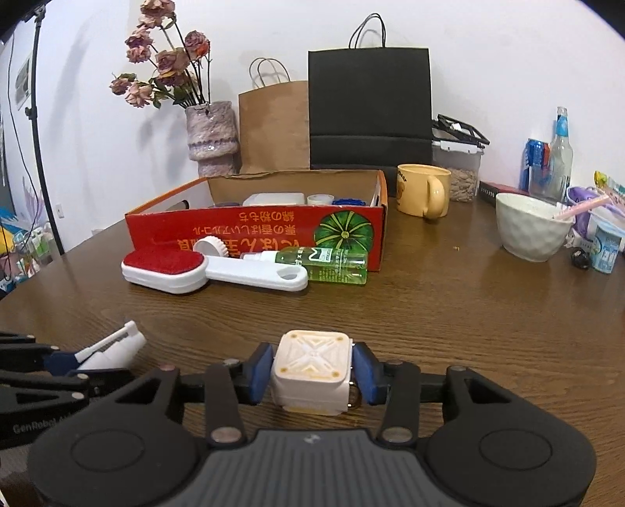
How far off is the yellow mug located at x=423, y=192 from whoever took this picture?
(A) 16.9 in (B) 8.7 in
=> (A)
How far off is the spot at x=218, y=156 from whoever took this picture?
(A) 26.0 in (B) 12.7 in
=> (A)
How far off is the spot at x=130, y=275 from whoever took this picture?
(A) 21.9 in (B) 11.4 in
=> (B)
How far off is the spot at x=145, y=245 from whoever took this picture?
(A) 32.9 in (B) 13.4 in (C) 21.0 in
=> (B)
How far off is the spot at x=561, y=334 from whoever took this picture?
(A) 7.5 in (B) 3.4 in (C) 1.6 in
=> (A)
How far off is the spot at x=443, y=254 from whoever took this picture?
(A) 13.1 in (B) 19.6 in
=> (A)
